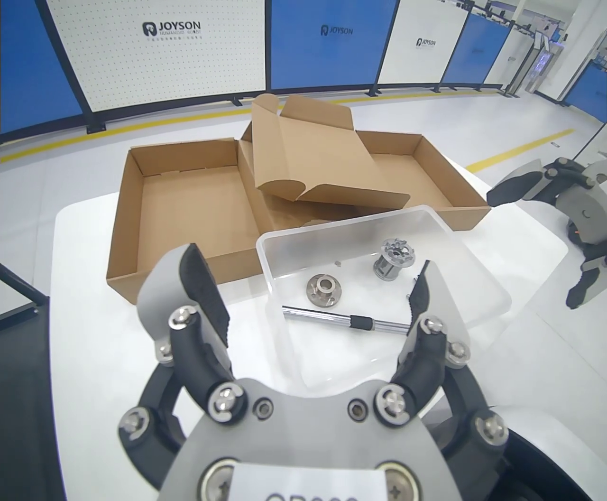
Can you tell how far the point at [302, 50] is from the camera (meters)? Roughly is fine.
About 1.8 m.
What's the camera depth reading for the point at [99, 239] (meters)? Roughly is fine.
About 0.4 m.
Please report the distance between the lens and the point at [228, 308]. I need it in meters. Roughly is fine.
About 0.3 m.
Could you estimate how far the point at [326, 322] is from the camera (meters)? Roughly is fine.
About 0.3 m.
Along the viewing direction, how far away is the point at [318, 52] (meters)? Roughly is fine.
About 1.9 m.
is the point at [169, 111] closer than 4 m to the camera
Yes.
